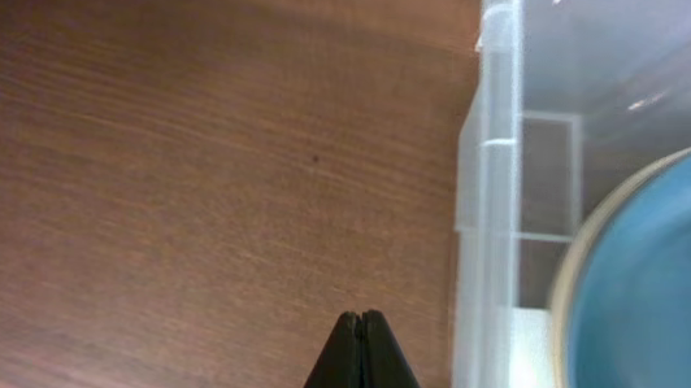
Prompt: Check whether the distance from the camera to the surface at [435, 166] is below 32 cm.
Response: yep

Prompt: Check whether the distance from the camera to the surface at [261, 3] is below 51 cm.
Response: yep

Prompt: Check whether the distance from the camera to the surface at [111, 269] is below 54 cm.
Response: yep

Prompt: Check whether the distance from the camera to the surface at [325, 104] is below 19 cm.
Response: nope

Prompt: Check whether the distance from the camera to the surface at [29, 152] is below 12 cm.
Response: nope

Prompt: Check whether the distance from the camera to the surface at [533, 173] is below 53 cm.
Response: yep

